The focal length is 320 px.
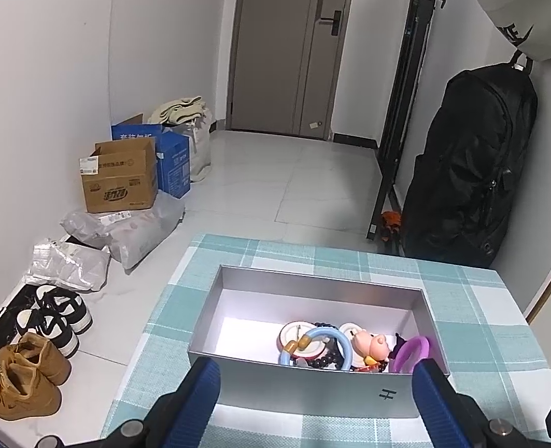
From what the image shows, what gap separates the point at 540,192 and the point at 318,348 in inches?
18.57

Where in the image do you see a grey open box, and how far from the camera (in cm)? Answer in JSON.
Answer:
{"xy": [315, 394], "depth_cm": 19.5}

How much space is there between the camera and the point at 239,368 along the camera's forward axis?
18.8 centimetres

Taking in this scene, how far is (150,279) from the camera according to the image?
0.968 metres

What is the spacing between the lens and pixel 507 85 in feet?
1.340

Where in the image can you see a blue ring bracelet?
[314, 333]

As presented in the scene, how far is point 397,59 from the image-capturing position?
2.077 metres

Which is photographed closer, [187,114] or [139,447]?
[139,447]

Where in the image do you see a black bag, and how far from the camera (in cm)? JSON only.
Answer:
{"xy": [470, 164], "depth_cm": 45.5}

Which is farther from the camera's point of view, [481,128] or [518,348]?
[481,128]

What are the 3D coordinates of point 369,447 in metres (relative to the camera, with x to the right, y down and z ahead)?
(0.067, 0.162, 0.185)

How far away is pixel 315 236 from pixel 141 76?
3.736ft

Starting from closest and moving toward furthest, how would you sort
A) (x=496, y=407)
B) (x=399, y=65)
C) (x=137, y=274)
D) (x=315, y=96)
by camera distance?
(x=496, y=407) < (x=137, y=274) < (x=399, y=65) < (x=315, y=96)

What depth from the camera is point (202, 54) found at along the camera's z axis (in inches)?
77.72

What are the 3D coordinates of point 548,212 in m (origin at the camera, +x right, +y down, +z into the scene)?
(0.434, -0.043, 0.378)

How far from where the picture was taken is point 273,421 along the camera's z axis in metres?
0.205

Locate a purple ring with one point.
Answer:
[411, 351]

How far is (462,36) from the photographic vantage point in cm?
79.1

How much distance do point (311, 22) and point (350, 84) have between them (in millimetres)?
591

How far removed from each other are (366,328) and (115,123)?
1.358 meters

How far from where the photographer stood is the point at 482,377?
236 mm
